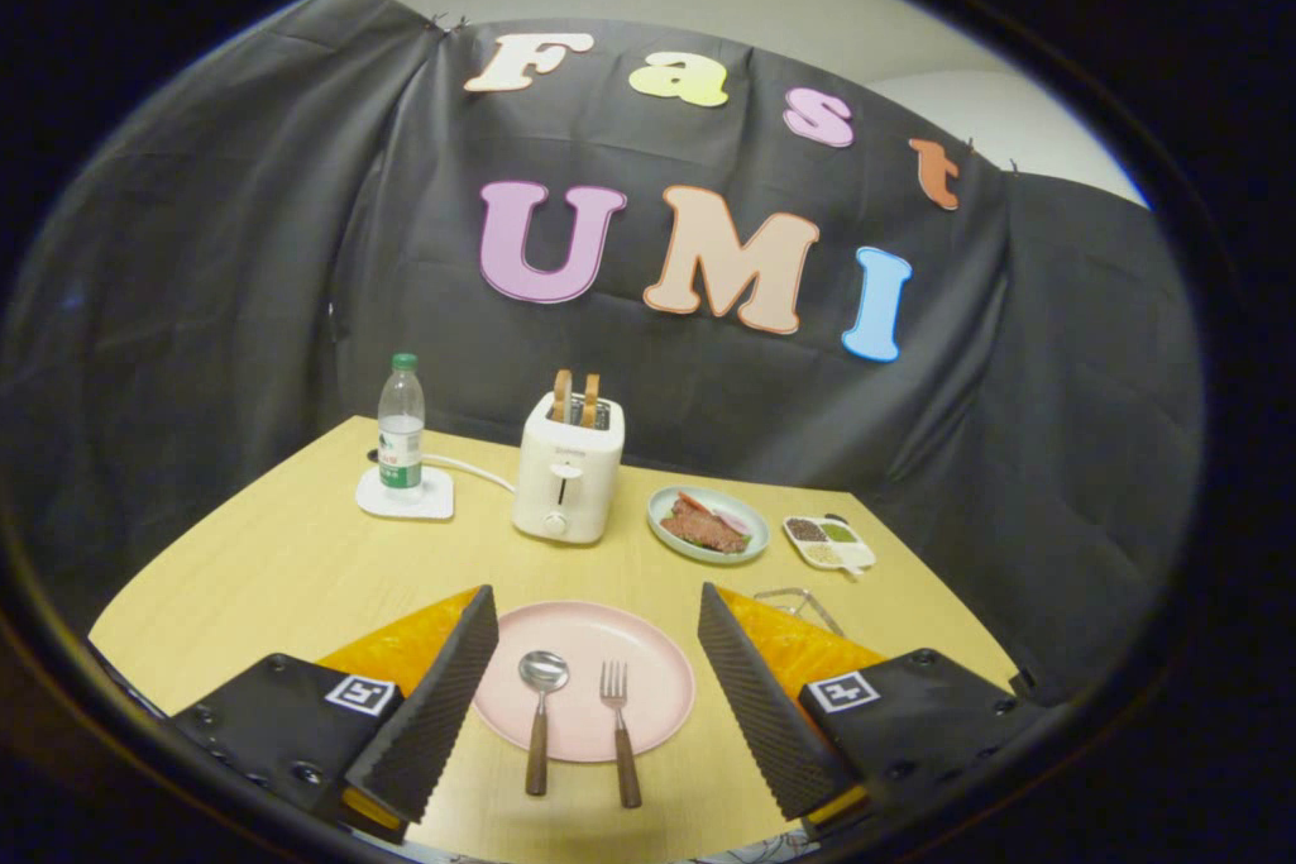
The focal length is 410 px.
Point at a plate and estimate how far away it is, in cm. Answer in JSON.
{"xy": [744, 512], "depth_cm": 66.7}
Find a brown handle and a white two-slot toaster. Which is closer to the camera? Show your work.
Brown handle: at (620, 734), depth ≈ 24.8 cm
White two-slot toaster: at (569, 453), depth ≈ 46.4 cm
Compare the depths: 24.8 < 46.4
Answer: brown handle
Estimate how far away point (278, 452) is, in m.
0.740
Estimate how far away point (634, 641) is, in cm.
35.3
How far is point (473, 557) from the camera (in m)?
0.447
